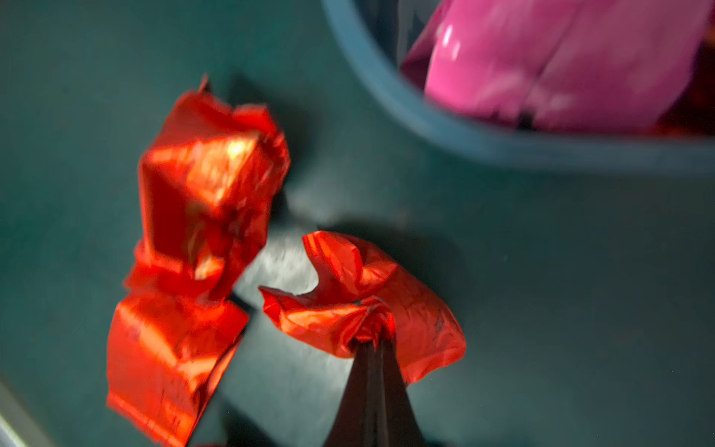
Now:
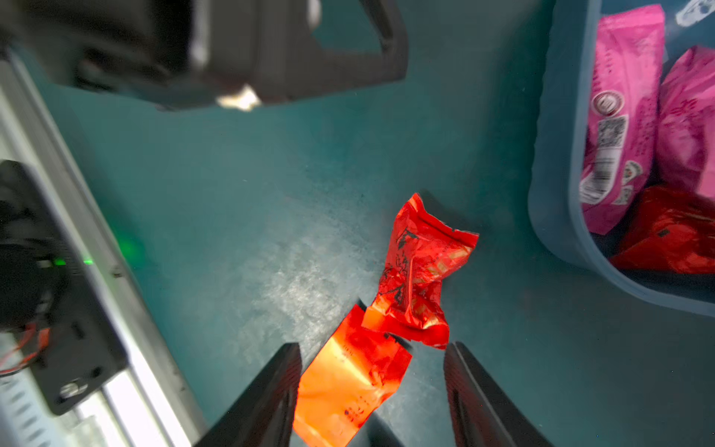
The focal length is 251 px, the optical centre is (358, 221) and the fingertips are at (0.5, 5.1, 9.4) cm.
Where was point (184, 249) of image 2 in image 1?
out of view
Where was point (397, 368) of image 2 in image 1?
[221, 336]
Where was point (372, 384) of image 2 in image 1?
[181, 361]
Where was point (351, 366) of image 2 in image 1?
[150, 342]
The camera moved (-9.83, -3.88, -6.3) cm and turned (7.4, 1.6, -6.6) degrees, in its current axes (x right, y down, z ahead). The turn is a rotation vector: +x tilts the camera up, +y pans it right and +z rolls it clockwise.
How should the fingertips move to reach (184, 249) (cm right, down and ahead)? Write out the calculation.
Same point in image 1: out of view, so can't triangulate
Depth ~ 21.3 cm
Right of the camera = (x - centre x) * depth / focal length = (184 - 358) * 21.3 / 251 = -14.8 cm
Down from the camera = (y - centre y) * depth / focal length = (249 - 221) * 21.3 / 251 = 2.4 cm
Offset = (right, down, depth) - fingertips = (-14.8, 2.4, 21.3) - (0.5, 5.1, 9.4) = (-15.3, -2.7, 11.9) cm
Between the fingers? no
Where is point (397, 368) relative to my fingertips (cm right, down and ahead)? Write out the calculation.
Same point in image 1: (221, 336)
Lens distortion: small
With the camera's turn undone = (221, 336) rotated by (-7.4, -1.6, 6.6) degrees = (187, 361)
Disparity in x = 187 - 397 = -210 px
Pixels from centre = 187 - 358 = -171 px
Depth = (focal length * move right - pixels from centre * move ahead) / disparity = (251 * (-9.83) - (-171) * (-6.3)) / (-210) = (-2467.33 - 1077.3) / (-210) = -3544.63 / (-210) = 16.9 cm
Right of the camera ~ 2.6 cm
Down from the camera ~ 9.3 cm
Offset = (right, down, depth) - fingertips = (2.6, 9.3, 16.9) - (0.5, 5.1, 9.4) = (2.1, 4.2, 7.5) cm
Between the fingers? no
